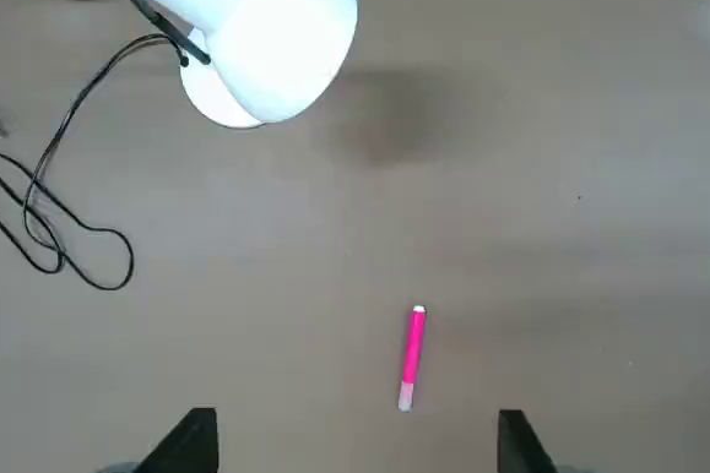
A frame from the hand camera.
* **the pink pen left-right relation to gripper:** right
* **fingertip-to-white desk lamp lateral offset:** 7 centimetres left
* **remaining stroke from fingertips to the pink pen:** 42 centimetres
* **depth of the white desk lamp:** 29 centimetres
